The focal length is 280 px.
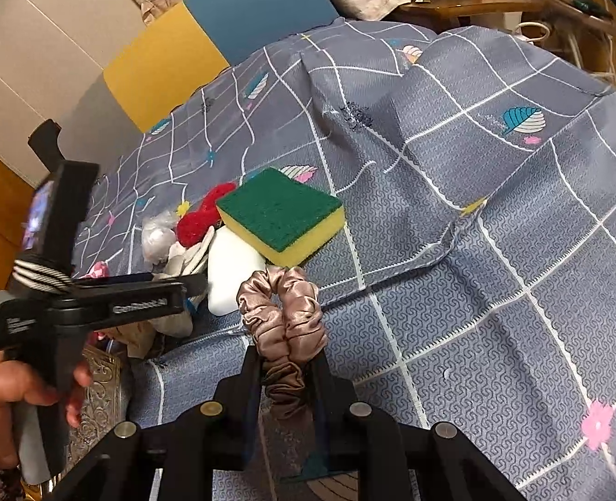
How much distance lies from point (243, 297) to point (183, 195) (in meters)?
0.327

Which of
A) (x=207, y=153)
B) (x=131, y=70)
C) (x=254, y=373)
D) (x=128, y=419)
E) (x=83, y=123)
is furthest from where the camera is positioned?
(x=83, y=123)

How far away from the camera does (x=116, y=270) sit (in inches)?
14.34

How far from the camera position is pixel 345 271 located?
20.9 cm

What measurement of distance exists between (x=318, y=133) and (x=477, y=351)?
29.8cm

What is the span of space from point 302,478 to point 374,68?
0.479m

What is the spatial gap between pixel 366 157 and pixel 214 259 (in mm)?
172

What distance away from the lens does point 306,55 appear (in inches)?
15.38

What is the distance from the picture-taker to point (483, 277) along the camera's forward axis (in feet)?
0.530

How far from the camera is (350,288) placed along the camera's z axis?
191 millimetres

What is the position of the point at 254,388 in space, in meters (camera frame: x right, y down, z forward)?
(-0.017, 0.045, 0.085)

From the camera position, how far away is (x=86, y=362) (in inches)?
5.29

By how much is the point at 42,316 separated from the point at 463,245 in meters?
0.259

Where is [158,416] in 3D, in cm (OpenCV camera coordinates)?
(-13.4, 14.9, 19.9)

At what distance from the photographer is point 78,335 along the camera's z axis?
11.1 cm

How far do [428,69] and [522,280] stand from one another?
24.7 centimetres

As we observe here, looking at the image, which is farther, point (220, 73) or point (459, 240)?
point (220, 73)

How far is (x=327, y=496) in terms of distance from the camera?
0.402ft

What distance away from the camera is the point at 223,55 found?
0.689 metres

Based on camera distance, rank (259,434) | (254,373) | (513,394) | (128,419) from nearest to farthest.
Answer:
(254,373)
(513,394)
(259,434)
(128,419)

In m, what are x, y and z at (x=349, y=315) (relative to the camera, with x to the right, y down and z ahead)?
(0.030, 0.044, 0.193)

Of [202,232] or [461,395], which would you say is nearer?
[461,395]

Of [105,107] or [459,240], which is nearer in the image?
[459,240]
